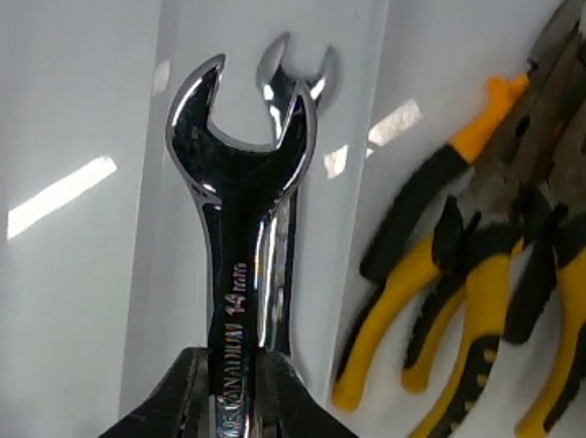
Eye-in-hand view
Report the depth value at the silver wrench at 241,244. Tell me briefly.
Close to 0.127 m.
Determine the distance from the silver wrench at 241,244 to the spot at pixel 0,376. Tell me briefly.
approx 0.200 m
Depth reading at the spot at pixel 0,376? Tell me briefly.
The depth is 0.273 m.
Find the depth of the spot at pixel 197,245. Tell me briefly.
Around 0.268 m.
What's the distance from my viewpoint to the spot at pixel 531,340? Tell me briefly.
0.271 m, roughly.
